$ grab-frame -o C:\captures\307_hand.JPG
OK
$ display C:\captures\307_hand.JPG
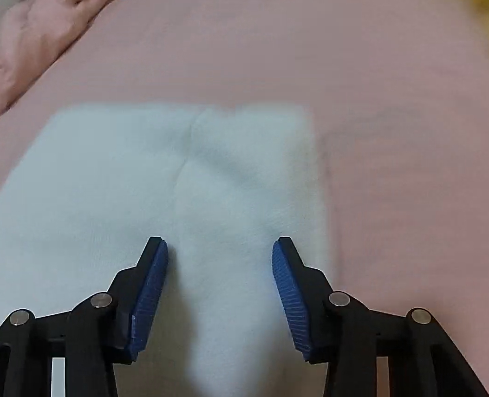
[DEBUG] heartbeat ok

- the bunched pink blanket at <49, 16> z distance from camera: 0.46 m.
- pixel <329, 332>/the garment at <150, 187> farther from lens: The garment at <150, 187>.
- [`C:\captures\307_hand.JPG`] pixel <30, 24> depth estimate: 0.43 m.
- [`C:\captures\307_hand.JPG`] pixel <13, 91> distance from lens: 0.43 m.
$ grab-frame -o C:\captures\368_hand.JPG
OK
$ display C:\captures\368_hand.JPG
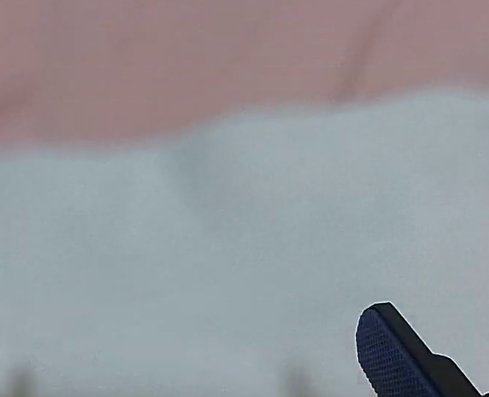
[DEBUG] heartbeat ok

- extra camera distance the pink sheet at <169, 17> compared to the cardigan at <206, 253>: 0.06 m.
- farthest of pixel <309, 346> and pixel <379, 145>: Pixel <379, 145>.
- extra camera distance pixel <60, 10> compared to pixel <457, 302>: 0.06 m.
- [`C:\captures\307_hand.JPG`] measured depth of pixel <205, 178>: 0.16 m.
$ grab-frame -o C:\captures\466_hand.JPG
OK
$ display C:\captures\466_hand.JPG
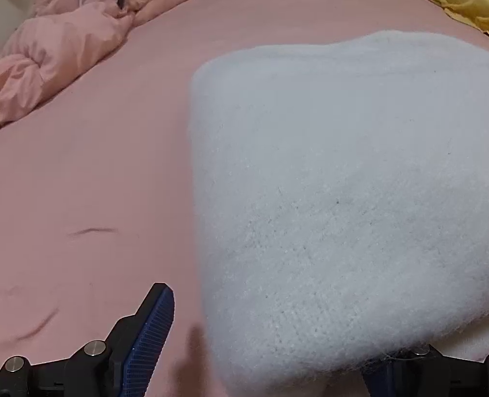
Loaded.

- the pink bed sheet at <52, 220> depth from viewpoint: 0.22 m.
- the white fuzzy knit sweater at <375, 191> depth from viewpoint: 0.08 m.
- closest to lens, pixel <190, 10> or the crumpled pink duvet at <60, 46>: The crumpled pink duvet at <60, 46>.
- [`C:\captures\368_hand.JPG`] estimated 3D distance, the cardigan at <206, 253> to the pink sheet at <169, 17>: 0.12 m.
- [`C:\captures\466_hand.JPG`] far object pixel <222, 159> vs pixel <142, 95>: Pixel <142, 95>.
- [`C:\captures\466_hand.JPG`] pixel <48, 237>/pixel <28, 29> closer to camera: Pixel <48, 237>.
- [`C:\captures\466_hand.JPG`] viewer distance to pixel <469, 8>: 0.39 m.
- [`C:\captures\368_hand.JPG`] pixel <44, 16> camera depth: 0.20 m.
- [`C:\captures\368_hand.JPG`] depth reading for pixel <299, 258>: 0.15 m.
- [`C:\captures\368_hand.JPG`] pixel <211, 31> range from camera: 0.20 m.
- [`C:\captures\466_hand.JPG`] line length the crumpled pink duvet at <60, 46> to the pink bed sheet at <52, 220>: 0.45 m.
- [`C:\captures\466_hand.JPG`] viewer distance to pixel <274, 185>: 0.10 m.
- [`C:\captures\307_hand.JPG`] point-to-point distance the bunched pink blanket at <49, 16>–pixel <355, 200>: 0.74 m.
